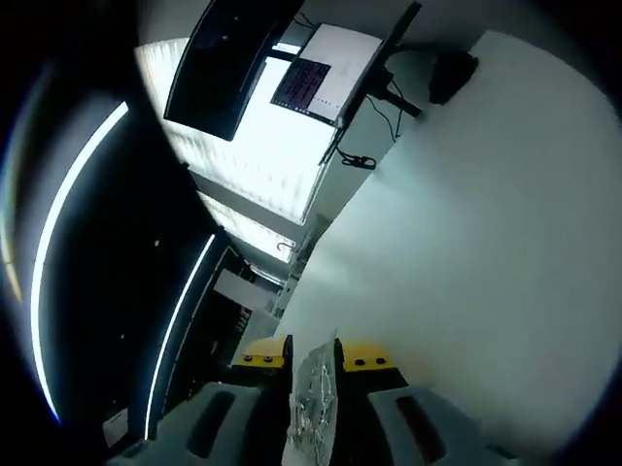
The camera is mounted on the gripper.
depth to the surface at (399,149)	364 mm
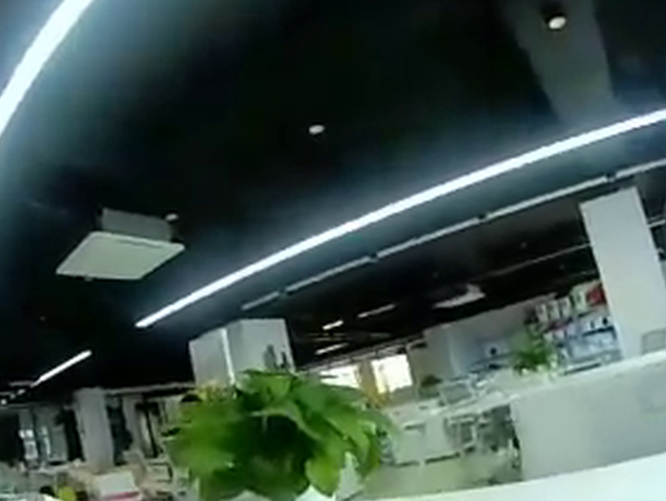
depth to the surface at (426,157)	3767 mm
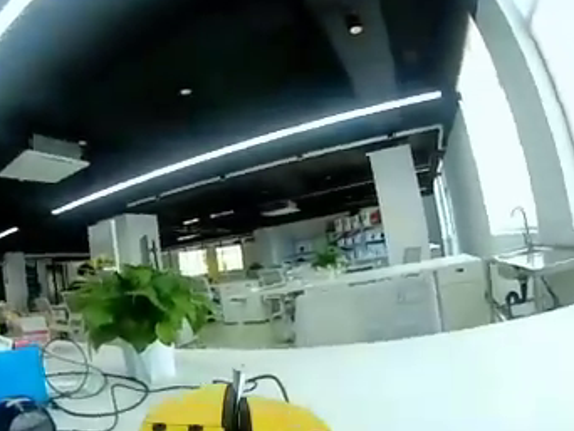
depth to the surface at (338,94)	3630 mm
